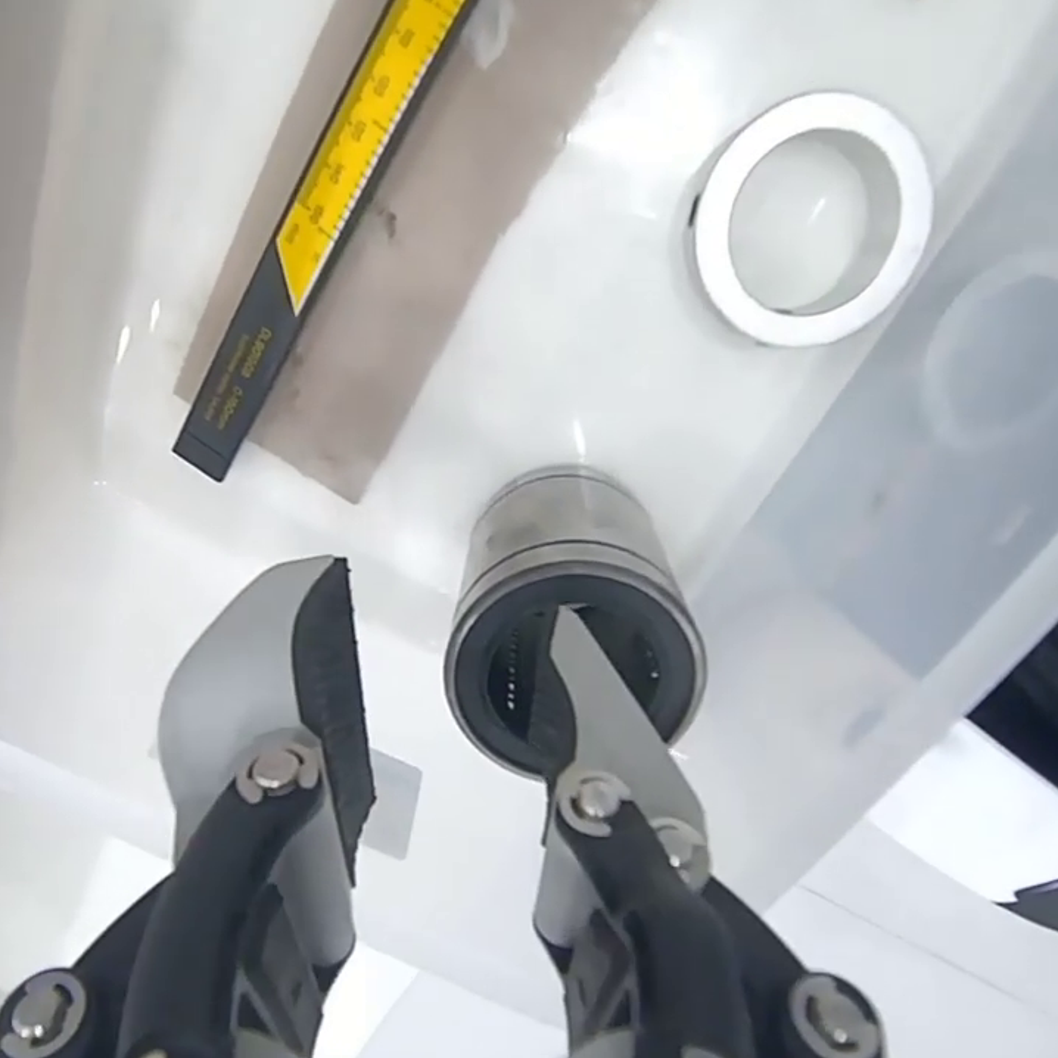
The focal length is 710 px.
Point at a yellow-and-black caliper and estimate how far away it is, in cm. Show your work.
Position in the image: (367, 142)
Edges: (324, 128), (388, 163)
Apparent span = √((388 − 324)² + (163 − 128)²) = 73 px
Physical span ≈ 1.6 cm
Distance from the camera = focal length × physical span ÷ apparent span = 710 × 1.6 ÷ 73 = 15.6 cm
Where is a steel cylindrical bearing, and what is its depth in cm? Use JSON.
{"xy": [581, 584], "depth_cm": 12.7}
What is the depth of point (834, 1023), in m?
0.072
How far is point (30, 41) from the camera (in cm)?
15.6
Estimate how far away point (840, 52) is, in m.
0.142
